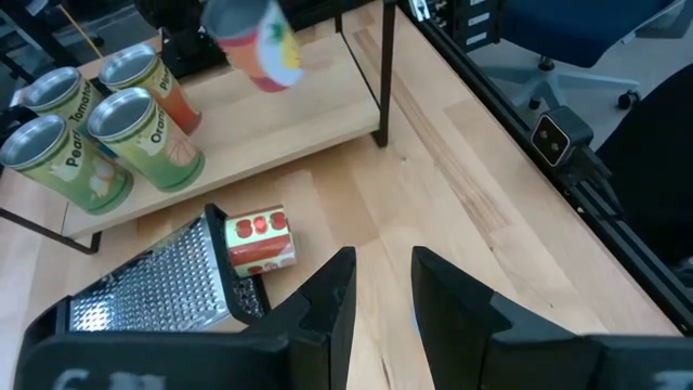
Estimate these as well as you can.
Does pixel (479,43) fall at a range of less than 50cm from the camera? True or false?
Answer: False
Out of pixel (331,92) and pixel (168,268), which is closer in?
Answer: Pixel (168,268), I think.
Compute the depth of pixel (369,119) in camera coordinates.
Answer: About 40.8cm from the camera.
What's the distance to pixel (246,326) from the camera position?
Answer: 30.0cm from the camera.
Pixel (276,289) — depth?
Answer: Its depth is about 36.6cm.
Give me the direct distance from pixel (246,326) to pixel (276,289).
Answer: They're about 6.9cm apart.
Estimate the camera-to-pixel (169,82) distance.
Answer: Looks like 41.3cm.
